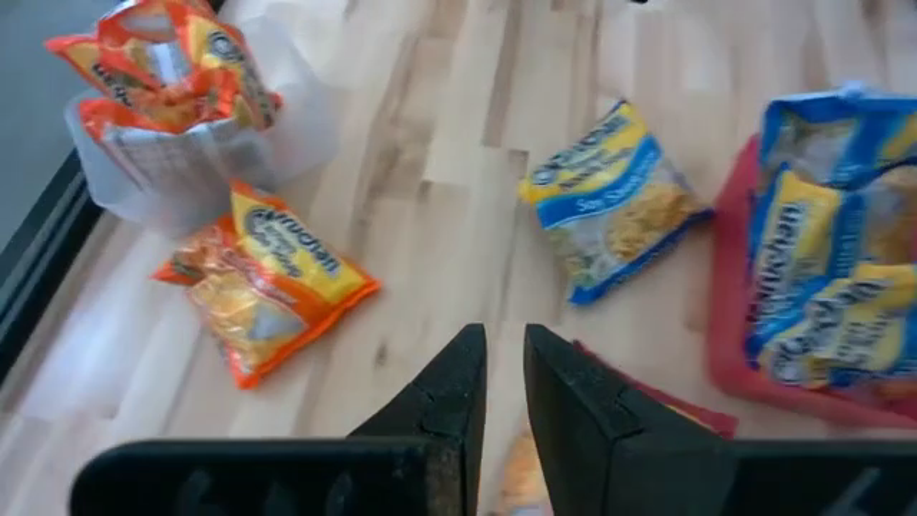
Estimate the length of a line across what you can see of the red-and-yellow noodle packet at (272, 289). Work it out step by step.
Real size ≈ 11.6 cm
Endpoints: (218, 223), (313, 339)
Size in the image = √((313 - 218)² + (339 - 223)²) = 150 px
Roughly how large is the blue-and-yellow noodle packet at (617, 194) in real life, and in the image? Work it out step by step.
Real size ≈ 11.4 cm
Endpoints: (552, 244), (666, 157)
Size in the image = √((666 - 552)² + (244 - 157)²) = 143 px
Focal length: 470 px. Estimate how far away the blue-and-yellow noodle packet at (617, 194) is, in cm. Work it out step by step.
Depth = focal length · real size / size in the image = 470 · 11.4 / 143 = 37.5 cm
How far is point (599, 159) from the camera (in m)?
0.36
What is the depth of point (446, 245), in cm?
37.5
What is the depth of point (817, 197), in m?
0.26
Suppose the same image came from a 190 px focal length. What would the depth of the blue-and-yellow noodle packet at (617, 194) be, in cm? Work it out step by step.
Depth = focal length · real size / size in the image = 190 · 11.4 / 143 = 15.1 cm
